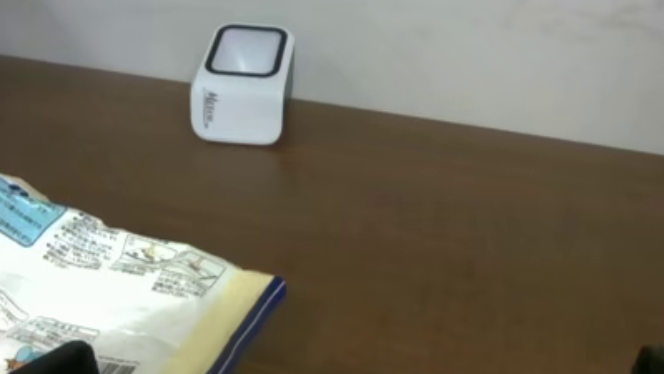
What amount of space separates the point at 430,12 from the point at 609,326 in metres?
0.36

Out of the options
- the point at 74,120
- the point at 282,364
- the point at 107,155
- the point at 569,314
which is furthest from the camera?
the point at 74,120

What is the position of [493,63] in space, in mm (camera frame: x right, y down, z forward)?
(176, -134, 574)

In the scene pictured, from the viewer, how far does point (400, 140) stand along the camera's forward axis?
0.57 m

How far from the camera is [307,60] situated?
629 mm

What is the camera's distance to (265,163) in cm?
51.4

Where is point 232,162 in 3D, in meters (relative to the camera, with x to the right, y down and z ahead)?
(-0.093, -0.024, 0.515)

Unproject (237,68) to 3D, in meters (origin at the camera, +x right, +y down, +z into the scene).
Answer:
(-0.093, -0.118, 0.540)

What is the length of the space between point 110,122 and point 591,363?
0.50 meters

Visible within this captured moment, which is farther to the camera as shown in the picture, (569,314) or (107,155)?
(107,155)

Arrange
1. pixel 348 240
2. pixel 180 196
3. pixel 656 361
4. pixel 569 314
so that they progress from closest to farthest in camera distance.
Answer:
pixel 656 361
pixel 569 314
pixel 348 240
pixel 180 196

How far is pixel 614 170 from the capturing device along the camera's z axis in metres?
0.54

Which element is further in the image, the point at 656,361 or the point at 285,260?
the point at 285,260

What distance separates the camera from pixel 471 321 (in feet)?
1.13

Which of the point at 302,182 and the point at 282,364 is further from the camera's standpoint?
the point at 302,182

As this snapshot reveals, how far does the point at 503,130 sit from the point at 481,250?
240mm

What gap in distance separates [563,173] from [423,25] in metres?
0.21

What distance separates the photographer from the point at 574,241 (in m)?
0.43

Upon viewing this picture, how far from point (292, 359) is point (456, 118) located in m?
0.39

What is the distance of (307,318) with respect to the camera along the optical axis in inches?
13.52

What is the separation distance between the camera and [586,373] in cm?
31.2

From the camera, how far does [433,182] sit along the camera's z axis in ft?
1.63

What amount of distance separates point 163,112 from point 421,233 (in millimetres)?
334
